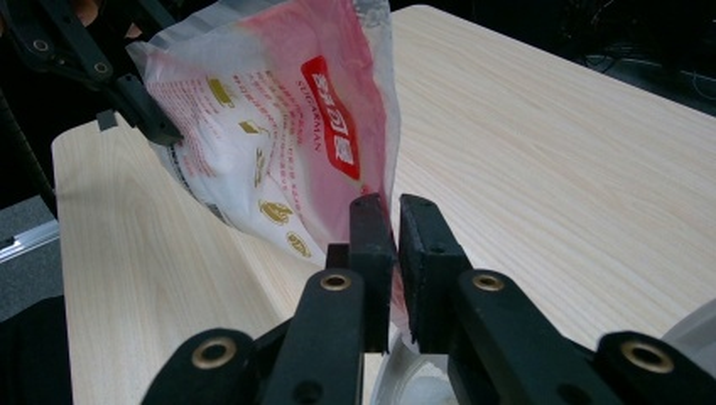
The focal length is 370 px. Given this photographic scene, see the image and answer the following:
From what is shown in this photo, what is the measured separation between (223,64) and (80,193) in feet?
1.065

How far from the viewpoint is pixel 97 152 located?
0.425 metres

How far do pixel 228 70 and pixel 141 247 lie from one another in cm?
23.6

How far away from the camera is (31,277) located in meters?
1.061

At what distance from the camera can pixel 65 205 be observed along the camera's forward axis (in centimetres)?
36.9

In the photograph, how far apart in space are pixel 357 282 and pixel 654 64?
1982 mm

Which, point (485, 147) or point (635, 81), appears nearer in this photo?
point (485, 147)

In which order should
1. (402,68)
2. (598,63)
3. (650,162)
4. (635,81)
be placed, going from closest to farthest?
(650,162)
(402,68)
(635,81)
(598,63)

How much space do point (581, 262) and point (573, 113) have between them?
19.7cm

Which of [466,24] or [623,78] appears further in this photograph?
[623,78]

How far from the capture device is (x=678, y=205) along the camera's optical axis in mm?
302

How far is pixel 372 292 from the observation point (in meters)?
0.078

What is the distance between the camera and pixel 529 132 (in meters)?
0.380

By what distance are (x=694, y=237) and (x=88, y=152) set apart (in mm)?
598

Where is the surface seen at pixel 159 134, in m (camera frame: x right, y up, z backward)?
(-0.105, 0.036, -0.193)

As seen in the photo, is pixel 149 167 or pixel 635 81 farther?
pixel 635 81

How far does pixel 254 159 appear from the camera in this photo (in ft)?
0.592

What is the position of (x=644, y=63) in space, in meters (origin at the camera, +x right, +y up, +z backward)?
(1.208, 0.586, -1.535)

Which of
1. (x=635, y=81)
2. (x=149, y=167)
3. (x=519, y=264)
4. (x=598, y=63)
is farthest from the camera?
(x=598, y=63)

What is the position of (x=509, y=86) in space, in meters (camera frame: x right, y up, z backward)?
(0.183, 0.139, -0.441)

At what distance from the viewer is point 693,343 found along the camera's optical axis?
10.7 cm

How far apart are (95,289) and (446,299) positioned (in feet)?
1.064

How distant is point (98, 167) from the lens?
0.405 m
